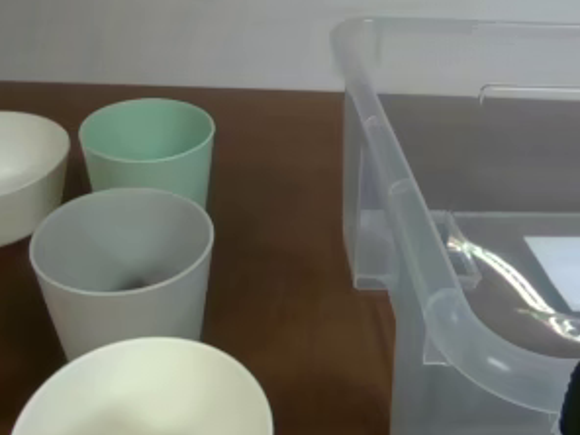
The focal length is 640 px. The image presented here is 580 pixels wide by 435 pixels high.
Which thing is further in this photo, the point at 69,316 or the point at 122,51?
the point at 122,51

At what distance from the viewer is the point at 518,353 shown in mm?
149

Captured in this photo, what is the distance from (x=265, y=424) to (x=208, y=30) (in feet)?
1.53

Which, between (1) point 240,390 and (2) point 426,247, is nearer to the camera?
(2) point 426,247

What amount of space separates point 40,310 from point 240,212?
0.492 feet

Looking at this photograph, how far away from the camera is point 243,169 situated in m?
0.49

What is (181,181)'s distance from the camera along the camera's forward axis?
34.6 centimetres

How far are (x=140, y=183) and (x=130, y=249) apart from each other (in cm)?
4.0

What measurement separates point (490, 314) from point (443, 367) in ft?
0.73

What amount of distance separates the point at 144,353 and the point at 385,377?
0.15 meters

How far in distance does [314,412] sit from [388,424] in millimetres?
35

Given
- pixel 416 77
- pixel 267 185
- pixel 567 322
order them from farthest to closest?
pixel 267 185 > pixel 416 77 > pixel 567 322

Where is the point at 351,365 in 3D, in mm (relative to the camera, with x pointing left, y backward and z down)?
(-31, -334, 75)

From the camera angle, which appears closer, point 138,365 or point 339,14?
point 138,365

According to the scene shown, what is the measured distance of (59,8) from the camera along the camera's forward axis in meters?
0.58

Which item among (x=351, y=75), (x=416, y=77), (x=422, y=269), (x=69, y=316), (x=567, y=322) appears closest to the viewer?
(x=422, y=269)

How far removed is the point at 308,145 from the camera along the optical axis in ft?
1.74

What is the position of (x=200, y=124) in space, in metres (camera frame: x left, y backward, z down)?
(0.054, -0.377, -0.056)

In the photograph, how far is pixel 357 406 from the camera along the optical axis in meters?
0.31

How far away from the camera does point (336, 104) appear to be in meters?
0.60

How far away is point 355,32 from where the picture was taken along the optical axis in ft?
1.20

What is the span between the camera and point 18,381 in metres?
0.31

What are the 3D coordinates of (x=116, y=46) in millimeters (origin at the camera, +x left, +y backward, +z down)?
(169, -602, -166)
